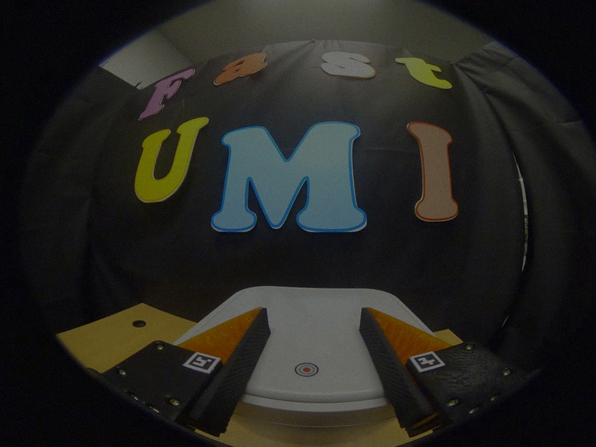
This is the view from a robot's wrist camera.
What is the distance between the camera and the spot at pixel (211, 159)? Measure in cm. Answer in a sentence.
Seen from the camera, the spot at pixel (211, 159) lies at a depth of 46.8 cm.
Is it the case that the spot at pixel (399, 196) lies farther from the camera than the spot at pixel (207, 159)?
no
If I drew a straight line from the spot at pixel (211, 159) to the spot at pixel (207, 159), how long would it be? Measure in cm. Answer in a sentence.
The distance of the spot at pixel (211, 159) from the spot at pixel (207, 159) is about 1.7 cm.
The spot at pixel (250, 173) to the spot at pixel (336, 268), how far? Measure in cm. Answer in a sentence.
Going straight from the spot at pixel (250, 173) to the spot at pixel (336, 268) covers 31.0 cm.
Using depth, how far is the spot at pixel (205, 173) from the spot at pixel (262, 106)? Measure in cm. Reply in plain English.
Straight-line distance, the spot at pixel (205, 173) to the spot at pixel (262, 106): 26.4 cm.
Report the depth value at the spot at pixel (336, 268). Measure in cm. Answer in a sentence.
From the lens, the spot at pixel (336, 268) is about 42.3 cm away.
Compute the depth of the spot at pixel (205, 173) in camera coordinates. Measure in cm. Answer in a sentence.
Looking through the camera, the spot at pixel (205, 173) is about 46.8 cm away.
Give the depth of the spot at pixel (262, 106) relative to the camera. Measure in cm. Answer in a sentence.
The scene depth at the spot at pixel (262, 106) is 46.3 cm.
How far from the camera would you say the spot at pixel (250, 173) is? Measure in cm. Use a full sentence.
The camera's distance to the spot at pixel (250, 173) comes out to 43.2 cm.
